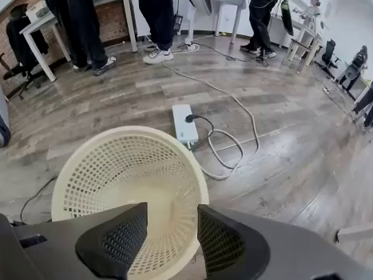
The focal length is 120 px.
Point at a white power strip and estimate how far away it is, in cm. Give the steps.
Position in the image: (183, 122)
Opposite edges: (174, 128), (194, 124)
Size in pixels = √((194 - 174)² + (128 - 124)²) = 20 px
Actual size ≈ 9.6 cm
Depth = focal length · actual size / size in pixels = 120 · 9.6 / 20 = 57.6 cm
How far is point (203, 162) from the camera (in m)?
0.471
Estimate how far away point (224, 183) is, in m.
0.423
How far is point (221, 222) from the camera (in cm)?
7.1
